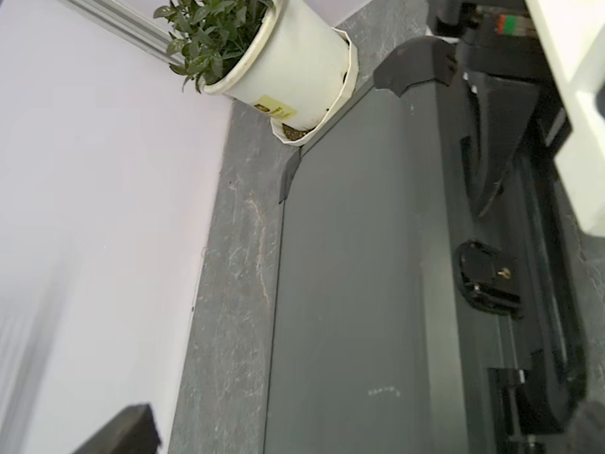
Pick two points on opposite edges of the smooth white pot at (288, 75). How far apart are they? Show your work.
True span ~ 12.8 cm
Edges: (259, 108), (325, 22)
Span in pixels = sqrt((325 - 259)**2 + (108 - 22)**2) = 108 px
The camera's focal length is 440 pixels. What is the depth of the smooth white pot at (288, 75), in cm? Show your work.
Depth = focal length * true span / span in pixels = 440 * 12.8 / 108 = 52.1 cm
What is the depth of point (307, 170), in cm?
35.2
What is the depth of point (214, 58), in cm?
46.4
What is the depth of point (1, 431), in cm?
51.0
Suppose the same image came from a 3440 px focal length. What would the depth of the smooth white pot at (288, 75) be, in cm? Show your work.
Depth = focal length * true span / span in pixels = 3440 * 12.8 / 108 = 407.7 cm
